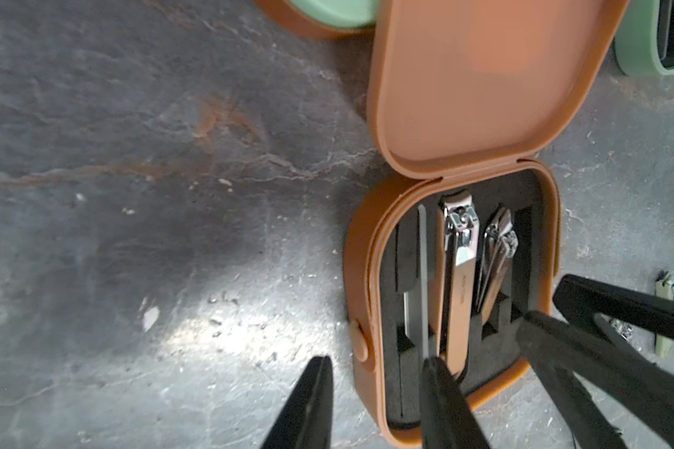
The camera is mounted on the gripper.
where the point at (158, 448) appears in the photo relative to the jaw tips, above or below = below
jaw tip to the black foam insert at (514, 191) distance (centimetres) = 10.2
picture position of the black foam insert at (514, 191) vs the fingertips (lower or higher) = higher
